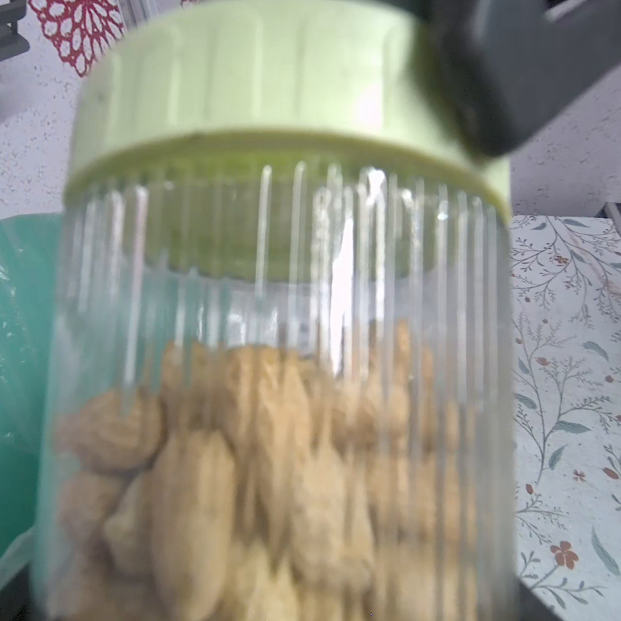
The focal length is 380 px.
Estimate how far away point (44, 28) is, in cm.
52.7
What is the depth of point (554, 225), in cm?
56.8
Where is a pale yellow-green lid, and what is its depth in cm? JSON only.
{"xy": [289, 70], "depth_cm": 4.8}
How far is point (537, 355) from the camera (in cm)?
42.4
